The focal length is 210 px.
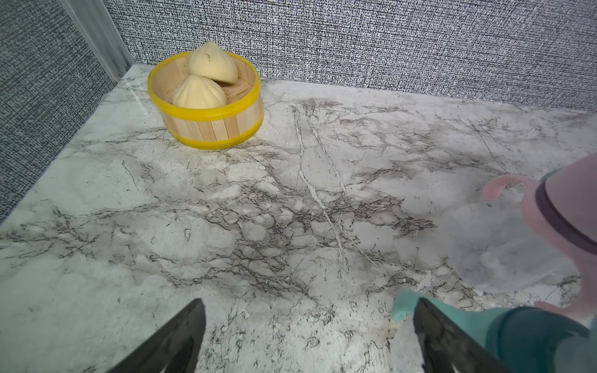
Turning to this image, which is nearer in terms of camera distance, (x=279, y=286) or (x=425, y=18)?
(x=279, y=286)

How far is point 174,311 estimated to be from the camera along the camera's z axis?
20.6 centimetres

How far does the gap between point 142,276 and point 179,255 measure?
37mm

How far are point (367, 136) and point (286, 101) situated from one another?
0.165 meters

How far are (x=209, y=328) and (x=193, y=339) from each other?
5.71 inches

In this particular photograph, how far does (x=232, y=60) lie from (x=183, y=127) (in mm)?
135

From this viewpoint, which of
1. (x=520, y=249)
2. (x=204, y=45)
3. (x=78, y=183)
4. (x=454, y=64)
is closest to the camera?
(x=520, y=249)

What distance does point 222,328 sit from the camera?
204 millimetres

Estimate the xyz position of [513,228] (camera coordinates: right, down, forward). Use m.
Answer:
(0.196, 0.034, 0.196)

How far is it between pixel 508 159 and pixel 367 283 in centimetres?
36.5

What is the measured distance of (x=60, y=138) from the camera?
33.9cm

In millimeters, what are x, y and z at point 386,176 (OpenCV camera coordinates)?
(128, -20, 328)

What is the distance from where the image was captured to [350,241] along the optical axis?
265 millimetres

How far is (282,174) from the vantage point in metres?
0.307

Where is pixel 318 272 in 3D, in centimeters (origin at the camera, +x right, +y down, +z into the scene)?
(1.6, 9.0, 24.1)

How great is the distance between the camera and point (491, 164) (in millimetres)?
369

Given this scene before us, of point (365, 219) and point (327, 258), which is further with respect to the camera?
point (365, 219)

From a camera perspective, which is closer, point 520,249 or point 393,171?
point 520,249

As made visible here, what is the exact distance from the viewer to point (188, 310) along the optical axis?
0.271 ft

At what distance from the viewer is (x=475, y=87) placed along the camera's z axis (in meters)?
0.488

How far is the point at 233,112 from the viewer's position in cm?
29.1

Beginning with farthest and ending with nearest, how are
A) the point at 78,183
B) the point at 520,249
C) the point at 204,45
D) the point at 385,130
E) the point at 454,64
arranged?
the point at 454,64 > the point at 385,130 > the point at 204,45 > the point at 78,183 > the point at 520,249

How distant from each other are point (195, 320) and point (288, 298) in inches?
6.05
